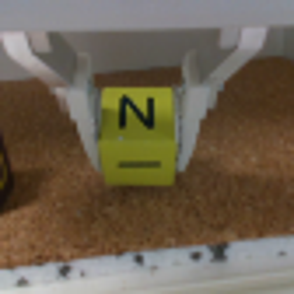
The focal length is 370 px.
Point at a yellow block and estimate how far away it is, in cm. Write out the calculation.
Pixel: (138, 145)
Edges: (103, 136), (173, 136)
Span in pixels = 173 - 103 = 70 px
Real span ~ 3.1 cm
Depth = focal length * real span / span in pixels = 370 * 3.1 / 70 = 16.4 cm
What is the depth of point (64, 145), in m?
0.233
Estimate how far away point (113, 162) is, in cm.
17.5
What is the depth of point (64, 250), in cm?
14.7
